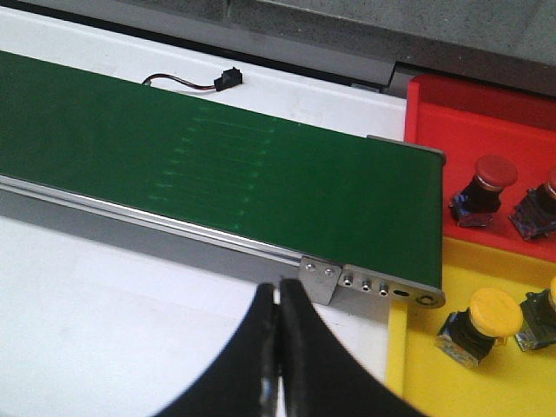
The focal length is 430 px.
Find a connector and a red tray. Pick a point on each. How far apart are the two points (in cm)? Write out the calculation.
Connector: pixel (232, 77), depth ≈ 56.3 cm
Red tray: pixel (466, 119), depth ≈ 56.1 cm
Gap across the image ≈ 31.0 cm
Depth gap = 56.3 - 56.1 = 0.2 cm
Total distance = √(gap across the image² + depth gap²) = √(31.0² + 0.2²) = 31.0 cm
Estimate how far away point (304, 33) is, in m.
0.539
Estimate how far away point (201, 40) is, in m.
0.606
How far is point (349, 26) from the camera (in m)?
0.516
